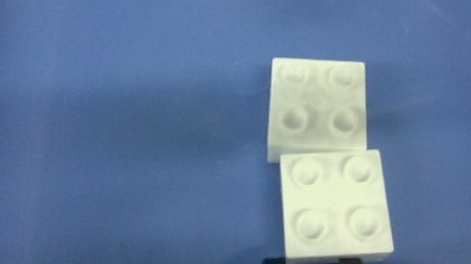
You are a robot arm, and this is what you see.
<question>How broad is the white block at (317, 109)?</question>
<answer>1.2in or so.</answer>
